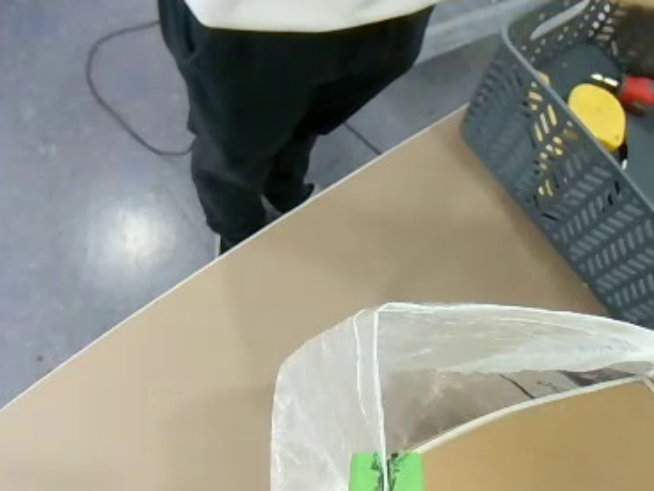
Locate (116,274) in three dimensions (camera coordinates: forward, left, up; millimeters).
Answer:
(1331, 452, -56)

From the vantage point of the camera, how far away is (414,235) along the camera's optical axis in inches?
18.98

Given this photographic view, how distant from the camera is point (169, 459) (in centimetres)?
40.0

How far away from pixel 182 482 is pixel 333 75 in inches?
16.82

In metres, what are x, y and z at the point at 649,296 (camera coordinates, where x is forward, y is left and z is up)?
(0.435, -0.239, -0.035)

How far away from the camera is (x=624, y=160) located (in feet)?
1.747

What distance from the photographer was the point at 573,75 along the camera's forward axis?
563 millimetres

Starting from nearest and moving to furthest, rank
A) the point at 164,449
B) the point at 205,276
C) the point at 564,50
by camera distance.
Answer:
the point at 164,449, the point at 205,276, the point at 564,50

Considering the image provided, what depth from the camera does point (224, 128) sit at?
2.384ft

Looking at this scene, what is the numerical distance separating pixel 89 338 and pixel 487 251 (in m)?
1.019

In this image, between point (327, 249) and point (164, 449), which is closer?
point (164, 449)

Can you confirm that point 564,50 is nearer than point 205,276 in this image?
No

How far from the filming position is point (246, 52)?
585mm

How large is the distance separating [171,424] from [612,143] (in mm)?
419

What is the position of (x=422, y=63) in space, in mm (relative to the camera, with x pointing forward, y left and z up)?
(1636, -240, 481)

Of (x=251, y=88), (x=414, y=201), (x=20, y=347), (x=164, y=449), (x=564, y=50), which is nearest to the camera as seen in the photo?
(x=164, y=449)

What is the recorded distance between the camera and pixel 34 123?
1421 millimetres

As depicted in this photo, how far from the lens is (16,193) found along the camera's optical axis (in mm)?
1358

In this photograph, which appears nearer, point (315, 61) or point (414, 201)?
point (414, 201)

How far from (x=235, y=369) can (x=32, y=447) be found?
5.95 inches

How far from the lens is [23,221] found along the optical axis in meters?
1.338

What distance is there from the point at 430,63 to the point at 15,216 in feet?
3.590

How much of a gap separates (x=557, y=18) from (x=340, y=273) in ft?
0.886
